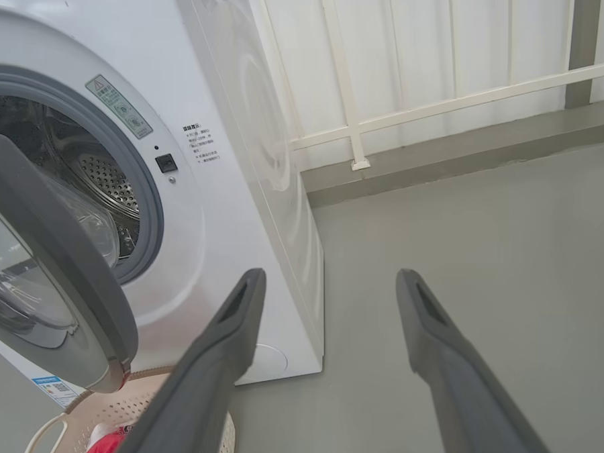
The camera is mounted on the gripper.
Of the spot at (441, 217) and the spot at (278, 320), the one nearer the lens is the spot at (278, 320).
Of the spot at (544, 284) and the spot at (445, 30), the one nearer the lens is the spot at (544, 284).
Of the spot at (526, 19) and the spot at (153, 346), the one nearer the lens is the spot at (153, 346).
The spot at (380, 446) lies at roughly 0.476 meters from the camera.
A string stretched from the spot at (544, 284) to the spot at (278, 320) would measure 0.544 meters.
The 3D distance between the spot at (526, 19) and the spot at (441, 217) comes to 0.717 meters.
